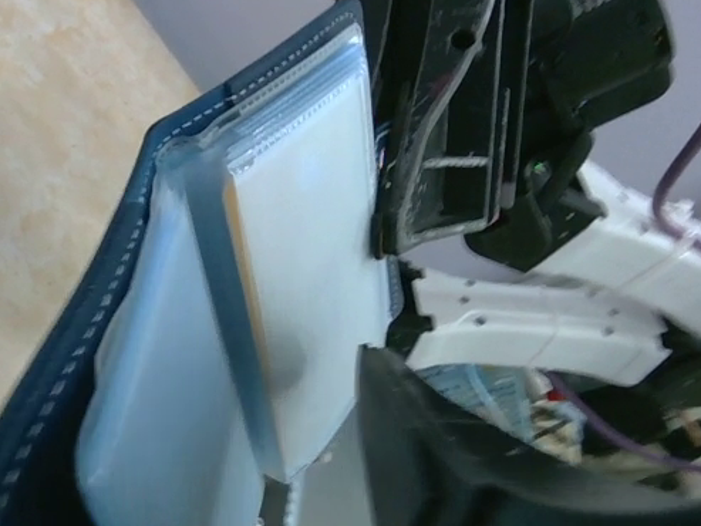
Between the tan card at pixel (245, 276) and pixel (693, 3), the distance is 648 mm.
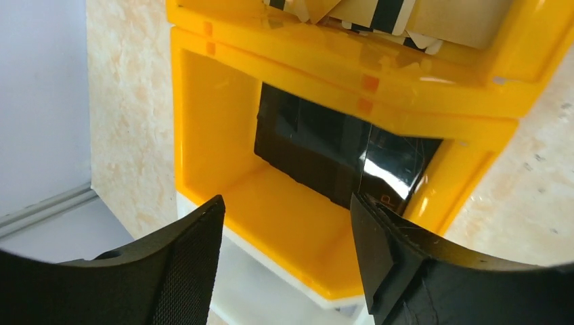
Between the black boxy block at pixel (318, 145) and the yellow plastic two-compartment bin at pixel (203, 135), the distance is 84 mm.
